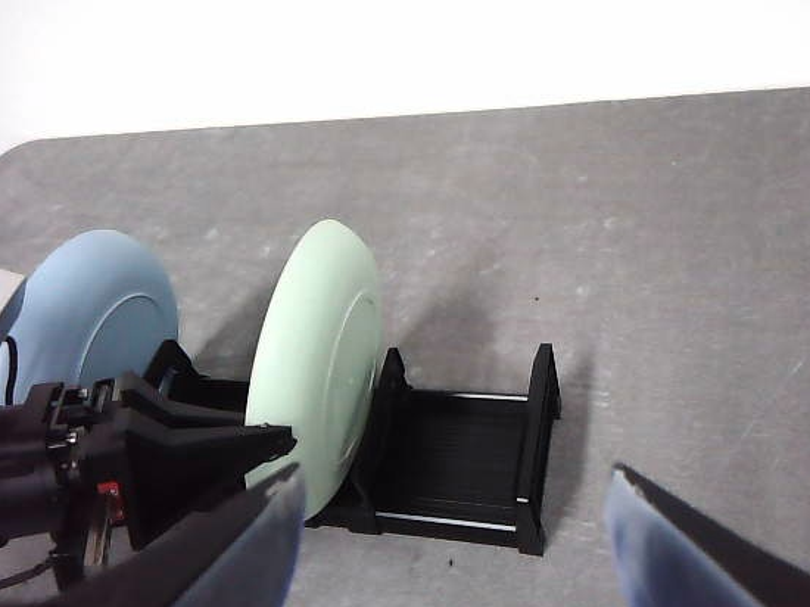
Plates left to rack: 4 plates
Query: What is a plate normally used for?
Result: A plate is normally used for serving or eating food.
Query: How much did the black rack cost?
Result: I can't tell the black rack's price from the photo.
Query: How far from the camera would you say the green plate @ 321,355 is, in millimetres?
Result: 361 mm
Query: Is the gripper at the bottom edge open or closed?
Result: The gripper at the bottom edge is open.
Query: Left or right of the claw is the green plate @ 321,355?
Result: Left
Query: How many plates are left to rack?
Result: There are 4 plates left to rack.
